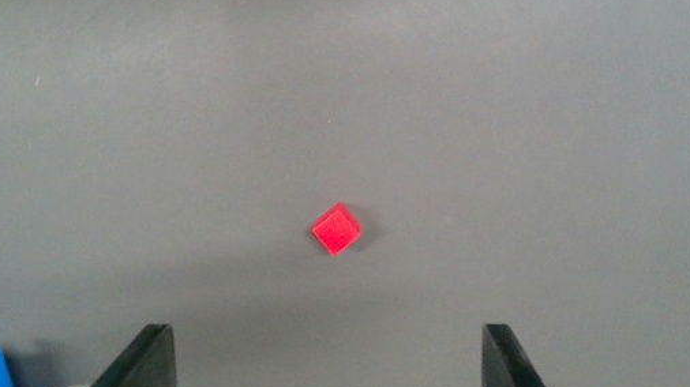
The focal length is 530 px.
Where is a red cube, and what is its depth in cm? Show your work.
Position in the image: (338, 229)
Edge pixels: (324, 213), (349, 244)
Span in the image = sqrt((349 - 324)^2 + (244 - 213)^2) = 40 px
Physical span ≈ 4.1 cm
Distance from the camera = focal length * physical span / span in the image = 530 * 4.1 / 40 = 54.3 cm
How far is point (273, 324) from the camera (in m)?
0.58
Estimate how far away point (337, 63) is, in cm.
54.3
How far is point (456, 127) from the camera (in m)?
0.55
